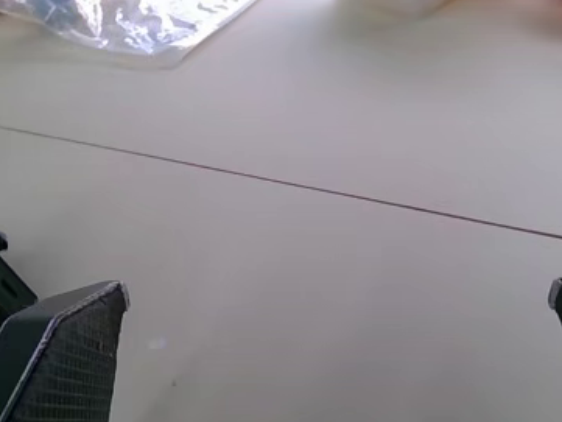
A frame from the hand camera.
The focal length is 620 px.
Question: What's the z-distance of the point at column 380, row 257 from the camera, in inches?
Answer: Somewhere near 8.2 inches.

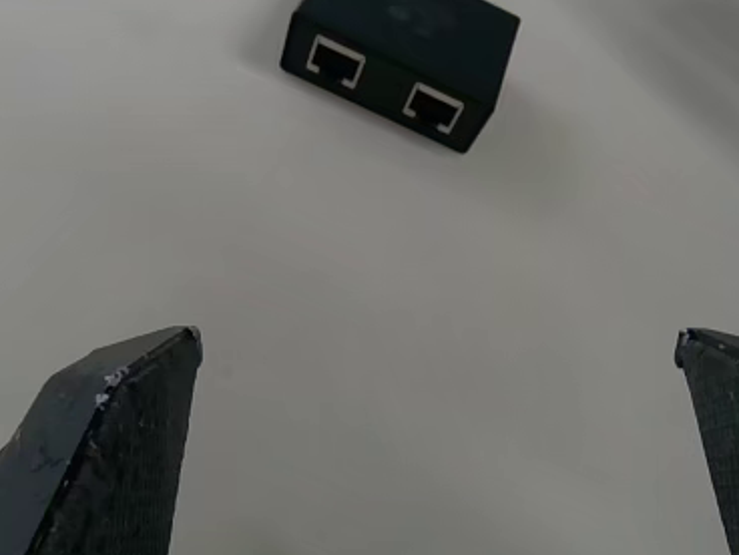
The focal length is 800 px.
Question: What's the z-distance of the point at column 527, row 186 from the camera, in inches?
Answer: Somewhere near 7.7 inches.

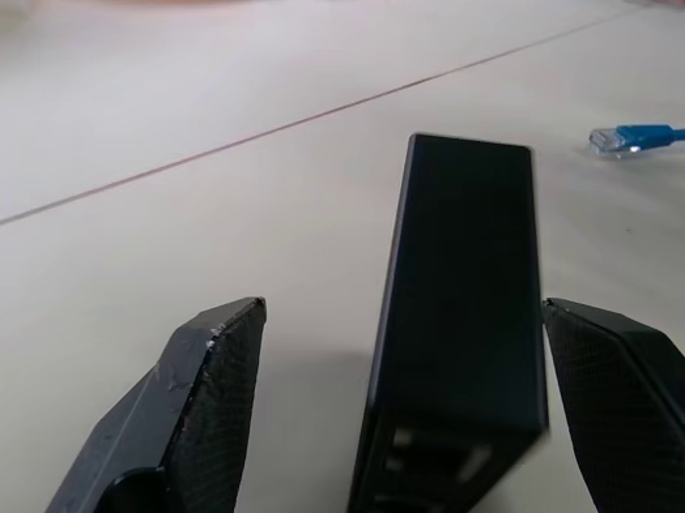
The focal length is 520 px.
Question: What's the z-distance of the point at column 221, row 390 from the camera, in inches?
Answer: Somewhere near 2.9 inches.

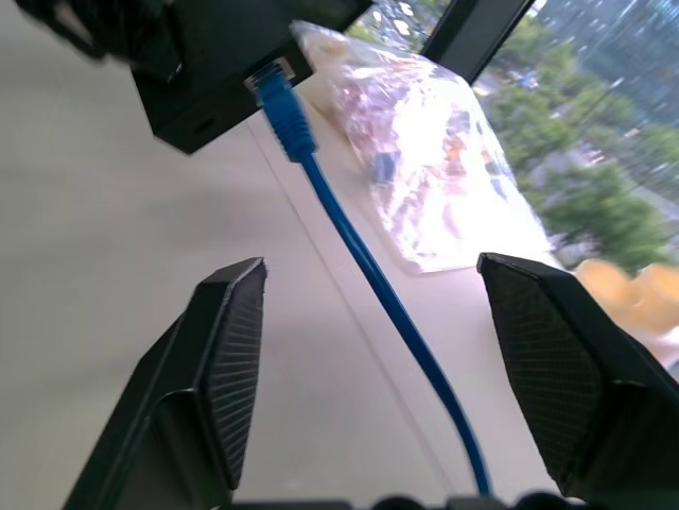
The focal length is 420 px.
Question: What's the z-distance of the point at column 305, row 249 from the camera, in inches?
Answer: Somewhere near 13.5 inches.

